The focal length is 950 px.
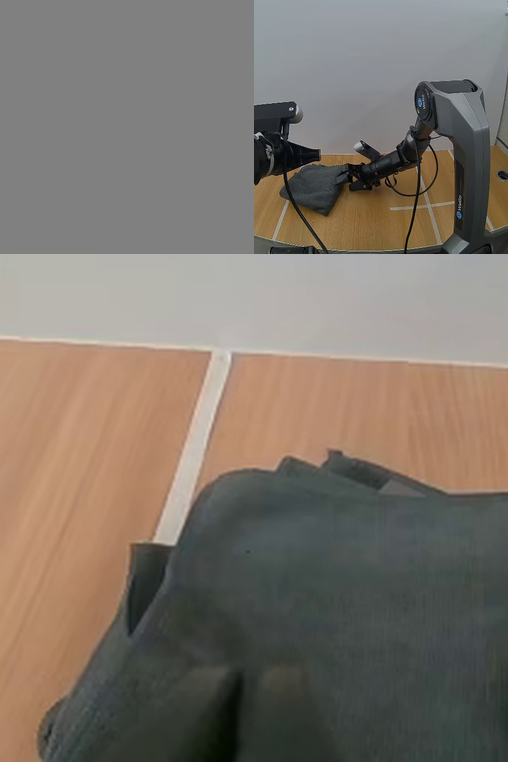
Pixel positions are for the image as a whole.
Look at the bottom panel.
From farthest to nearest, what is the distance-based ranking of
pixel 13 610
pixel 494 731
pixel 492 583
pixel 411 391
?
pixel 411 391, pixel 13 610, pixel 492 583, pixel 494 731

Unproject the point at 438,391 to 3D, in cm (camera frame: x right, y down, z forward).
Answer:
(9.9, -6.2, 49.7)

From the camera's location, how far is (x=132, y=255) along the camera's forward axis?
496 millimetres

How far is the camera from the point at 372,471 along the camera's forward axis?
456mm

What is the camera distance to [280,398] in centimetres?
50.4

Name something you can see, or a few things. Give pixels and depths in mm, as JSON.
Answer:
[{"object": "towel", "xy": [392, 600], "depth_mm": 376}]

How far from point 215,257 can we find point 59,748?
25.7cm

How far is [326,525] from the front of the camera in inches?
16.05

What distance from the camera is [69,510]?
466 millimetres

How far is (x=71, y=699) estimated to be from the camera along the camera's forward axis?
375mm

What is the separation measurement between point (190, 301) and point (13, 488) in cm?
13.7

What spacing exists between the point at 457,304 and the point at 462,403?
5.2 cm

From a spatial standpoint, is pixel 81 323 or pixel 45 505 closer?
pixel 45 505

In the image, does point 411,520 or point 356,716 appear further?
point 411,520

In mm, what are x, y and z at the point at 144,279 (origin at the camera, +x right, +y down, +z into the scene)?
(-57, -122, 508)

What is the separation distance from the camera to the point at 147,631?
0.37 m

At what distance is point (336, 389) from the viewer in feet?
1.66

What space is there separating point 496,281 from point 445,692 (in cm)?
22.5
